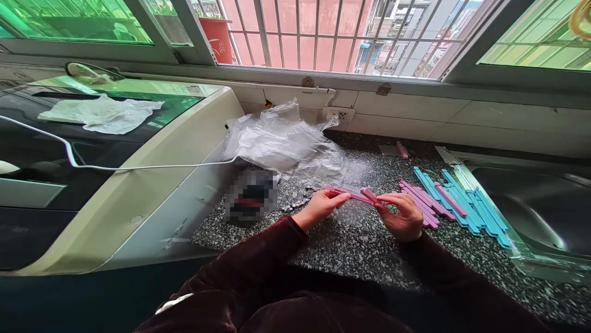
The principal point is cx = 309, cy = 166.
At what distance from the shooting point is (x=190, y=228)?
14.30 inches

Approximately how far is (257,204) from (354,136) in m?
0.499

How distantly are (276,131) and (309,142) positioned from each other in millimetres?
110

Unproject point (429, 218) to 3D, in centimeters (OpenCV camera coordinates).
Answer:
(28.6, 16.3, 34.6)

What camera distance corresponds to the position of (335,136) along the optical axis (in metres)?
0.600

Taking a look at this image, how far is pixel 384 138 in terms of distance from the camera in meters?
0.600

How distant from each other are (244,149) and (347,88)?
415mm

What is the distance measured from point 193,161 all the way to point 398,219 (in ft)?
1.519

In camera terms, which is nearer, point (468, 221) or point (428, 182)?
point (468, 221)

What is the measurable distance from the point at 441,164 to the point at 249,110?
29.90 inches

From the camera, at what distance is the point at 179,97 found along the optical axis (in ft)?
1.198

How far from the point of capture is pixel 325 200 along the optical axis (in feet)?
0.928

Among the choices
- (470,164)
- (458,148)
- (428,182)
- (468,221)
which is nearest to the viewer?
(468,221)

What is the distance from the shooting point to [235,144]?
400 mm

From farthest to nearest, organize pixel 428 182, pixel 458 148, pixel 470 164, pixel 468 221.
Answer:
pixel 458 148, pixel 470 164, pixel 428 182, pixel 468 221

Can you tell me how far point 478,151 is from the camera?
1.803 feet

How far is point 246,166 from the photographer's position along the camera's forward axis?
0.465 m

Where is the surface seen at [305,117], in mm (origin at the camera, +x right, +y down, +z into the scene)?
(-13, -250, 557)

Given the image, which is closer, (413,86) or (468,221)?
(468,221)

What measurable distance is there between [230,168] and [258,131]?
0.538 ft

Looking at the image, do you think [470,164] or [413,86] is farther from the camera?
[470,164]

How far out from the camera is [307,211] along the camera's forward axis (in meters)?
0.284

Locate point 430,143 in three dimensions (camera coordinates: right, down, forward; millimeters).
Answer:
(503, -127, 601)
